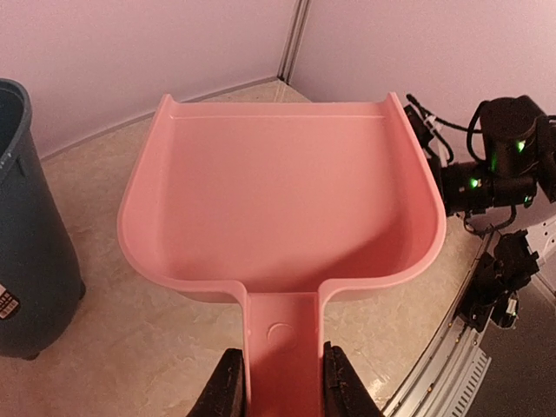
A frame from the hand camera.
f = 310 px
Prompt: What distance is the surface at (72, 187) from the camera at?
Response: Around 18.4 in

Prompt: Which would the camera see as farther away: the surface at (252, 406) or the surface at (349, 195)?
Response: The surface at (349, 195)

Prompt: The surface at (135, 285) from the surface at (349, 195), distance?
Response: Around 14.0 in

Prompt: What's the distance to the surface at (135, 285) from the camera position?
Response: Around 15.4 in

Prompt: how far is it the surface at (72, 187) to the surface at (263, 282)
Response: Around 19.7 in

Prompt: Going by depth from the camera, is the surface at (263, 282) the nearer one relative to the surface at (398, 76)? Reply YES or NO.
Response: YES

Prompt: The surface at (130, 107) — depth?
Response: Around 23.9 in

Prompt: What distance is there between the surface at (252, 406) and the surface at (398, 76)?
Response: Around 29.8 in

